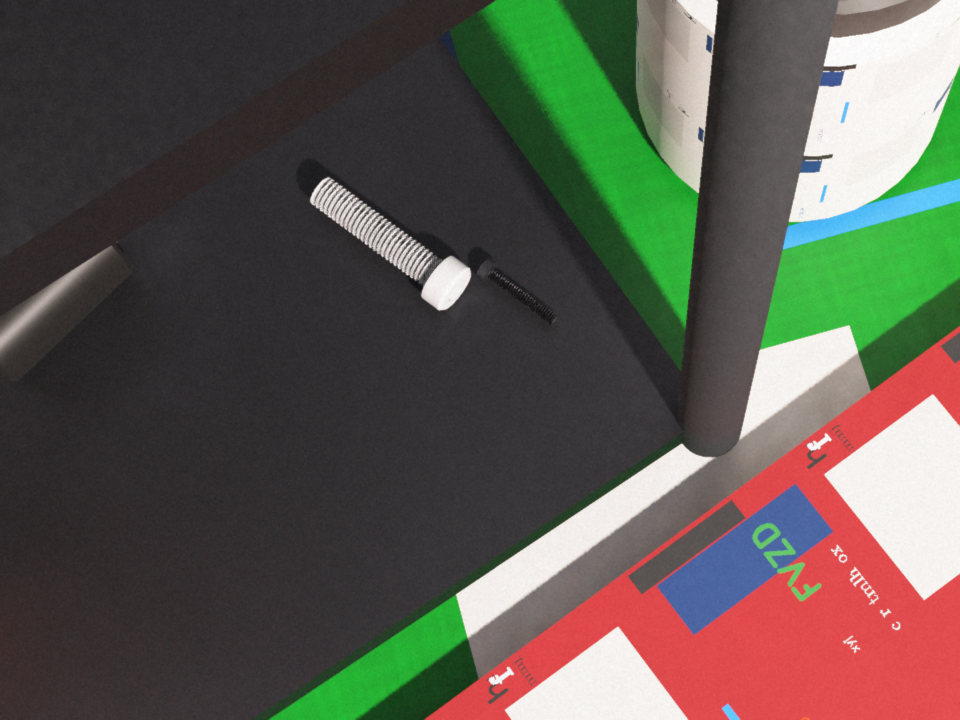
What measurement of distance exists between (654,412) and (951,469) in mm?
70

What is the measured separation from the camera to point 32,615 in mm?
498

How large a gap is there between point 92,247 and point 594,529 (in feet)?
0.974

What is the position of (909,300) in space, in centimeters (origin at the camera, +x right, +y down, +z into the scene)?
(10.5, -1.4, 51.7)

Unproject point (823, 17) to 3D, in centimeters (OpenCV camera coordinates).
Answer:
(4.4, -4.4, 27.4)

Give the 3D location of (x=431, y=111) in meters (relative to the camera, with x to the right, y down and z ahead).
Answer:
(-0.012, -0.061, 0.525)

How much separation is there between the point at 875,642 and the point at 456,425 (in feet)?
0.358

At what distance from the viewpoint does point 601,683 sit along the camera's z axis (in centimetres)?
48.6

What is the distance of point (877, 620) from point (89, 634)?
18.2 centimetres

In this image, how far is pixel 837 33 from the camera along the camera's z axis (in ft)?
1.375

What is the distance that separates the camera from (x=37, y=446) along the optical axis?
1.669 ft

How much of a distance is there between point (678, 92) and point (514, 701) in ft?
0.470

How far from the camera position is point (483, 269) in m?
0.507

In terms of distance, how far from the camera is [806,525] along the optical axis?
49.3cm

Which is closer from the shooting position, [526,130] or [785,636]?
[785,636]

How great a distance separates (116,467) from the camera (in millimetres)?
506

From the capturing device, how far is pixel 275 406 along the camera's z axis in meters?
0.507

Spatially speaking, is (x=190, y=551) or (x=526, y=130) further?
(x=526, y=130)

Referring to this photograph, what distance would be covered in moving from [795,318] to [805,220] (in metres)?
0.024

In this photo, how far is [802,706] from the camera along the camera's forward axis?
0.482 meters
